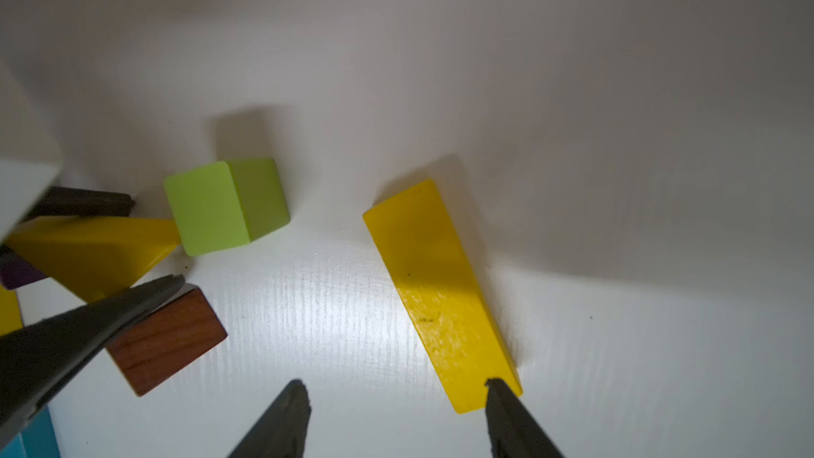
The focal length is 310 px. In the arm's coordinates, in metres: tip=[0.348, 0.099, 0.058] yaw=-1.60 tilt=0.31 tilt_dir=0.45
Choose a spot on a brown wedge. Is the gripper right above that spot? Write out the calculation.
Brown wedge: at (169, 339)
Spot straight below the gripper: (409, 315)
Gap right in the image ≈ -0.115 m
Gap up in the image ≈ -0.013 m
Image right, in the arm's axes = (cos(yaw), sin(yaw)) = (cos(-1.60), sin(-1.60)) = (-0.029, -1.000)
Image up, in the arm's axes = (-sin(yaw), cos(yaw)) = (1.000, -0.029)
Move = gap right × image right + gap up × image up = -0.115 × (-0.029, -1.000) + (-0.013) × (1.000, -0.029) = (-0.010, 0.115) m
New position = tip + move = (0.348, 0.099) + (-0.010, 0.115) = (0.338, 0.214) m
Length of the move = √((-0.010)² + 0.115²) = 0.115 m
Lined up (within 0.02 m)? 0.115 ≥ 0.02, so no
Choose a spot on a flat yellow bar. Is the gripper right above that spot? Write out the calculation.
Flat yellow bar: at (440, 295)
Spot straight below the gripper: (409, 315)
Gap right in the image ≈ 0.014 m
Gap up in the image ≈ 0.016 m
Image right, in the arm's axes = (cos(yaw), sin(yaw)) = (cos(-1.60), sin(-1.60)) = (-0.029, -1.000)
Image up, in the arm's axes = (-sin(yaw), cos(yaw)) = (1.000, -0.029)
Move = gap right × image right + gap up × image up = 0.014 × (-0.029, -1.000) + 0.016 × (1.000, -0.029) = (0.016, -0.014) m
New position = tip + move = (0.348, 0.099) + (0.016, -0.014) = (0.364, 0.085) m
Length of the move = √(0.016² + (-0.014)²) = 0.021 m
Lined up (within 0.02 m)? 0.021 ≥ 0.02, so no
